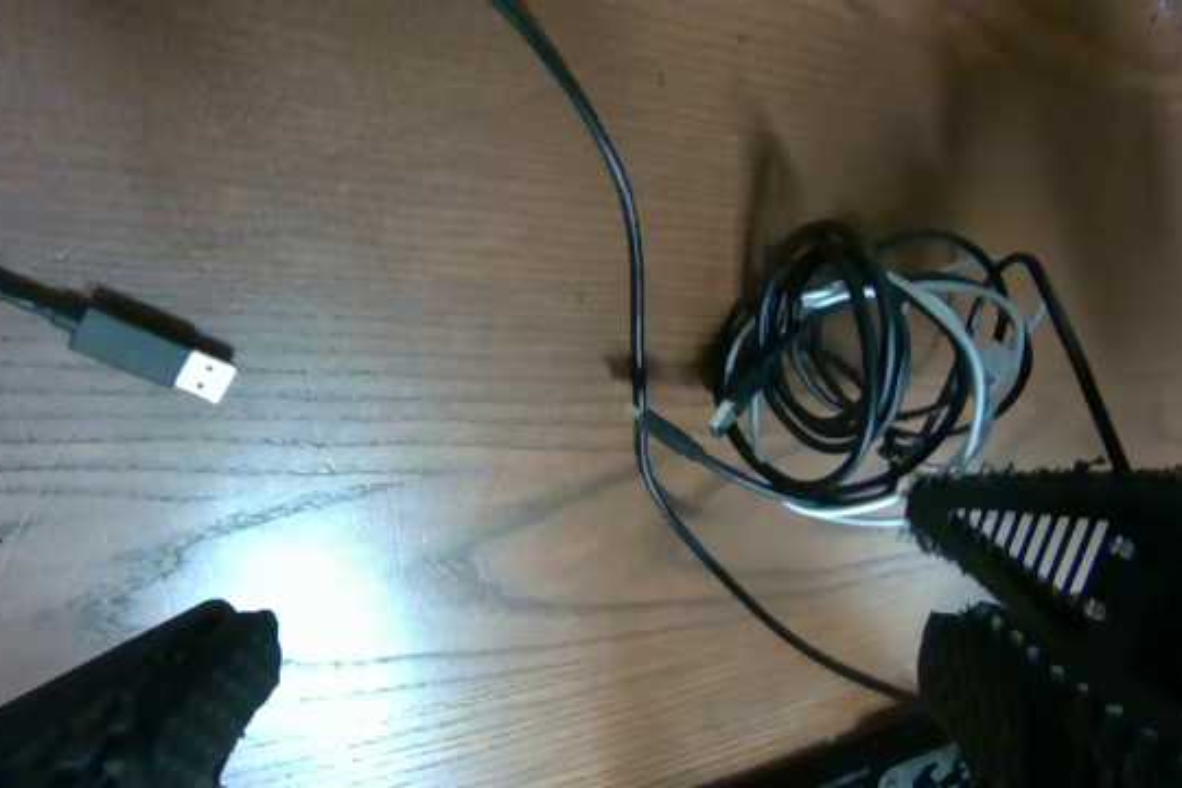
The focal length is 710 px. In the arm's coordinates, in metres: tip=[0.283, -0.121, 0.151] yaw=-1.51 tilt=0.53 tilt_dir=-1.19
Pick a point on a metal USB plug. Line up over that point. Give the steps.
Metal USB plug: at (156, 349)
Going straight down, the gripper lands at: (355, 368)
Offset right in the picture ≈ -0.054 m
Offset up in the picture ≈ 0.013 m
Picture right, in the arm's axes = (cos(yaw), sin(yaw)) = (cos(-1.51), sin(-1.51)) = (0.061, -0.998)
Picture up, in the arm's axes = (-sin(yaw), cos(yaw)) = (0.998, 0.061)
Move = offset right × picture right + offset up × picture up = -0.054 × (0.061, -0.998) + 0.013 × (0.998, 0.061) = (0.010, 0.055) m
New position = tip + move = (0.283, -0.121) + (0.010, 0.055) = (0.293, -0.066) m
Distance to move = √(0.010² + 0.055²) = 0.056 m
Lined up already (within 0.02 m)? 0.056 ≥ 0.02, so no
